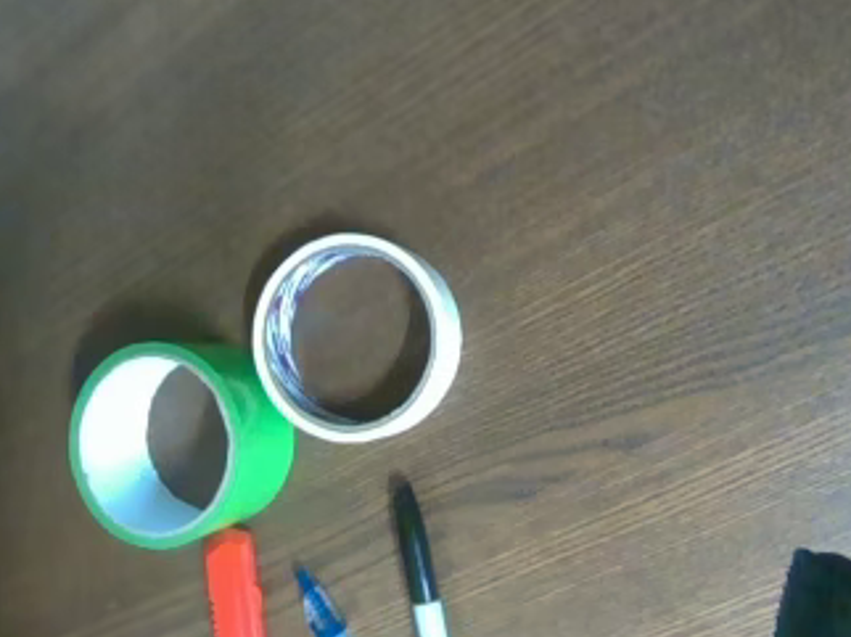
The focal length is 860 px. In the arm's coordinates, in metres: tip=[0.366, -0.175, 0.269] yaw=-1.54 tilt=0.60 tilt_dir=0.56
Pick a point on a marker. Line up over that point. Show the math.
Marker: at (408, 519)
Spot straight below the gripper: (602, 417)
Error right in the image ≈ -0.082 m
Error up in the image ≈ -0.046 m
Image right, in the arm's axes = (cos(yaw), sin(yaw)) = (cos(-1.54), sin(-1.54)) = (0.031, -1.000)
Image up, in the arm's axes = (-sin(yaw), cos(yaw)) = (1.000, 0.031)
Move = error right × image right + error up × image up = -0.082 × (0.031, -1.000) + (-0.046) × (1.000, 0.031) = (-0.049, 0.081) m
Goal = tip + move = (0.366, -0.175) + (-0.049, 0.081) = (0.317, -0.094) m
Length of the move = √((-0.049)² + 0.081²) = 0.095 m
Already lined up (within 0.02 m)? 0.095 ≥ 0.02, so no
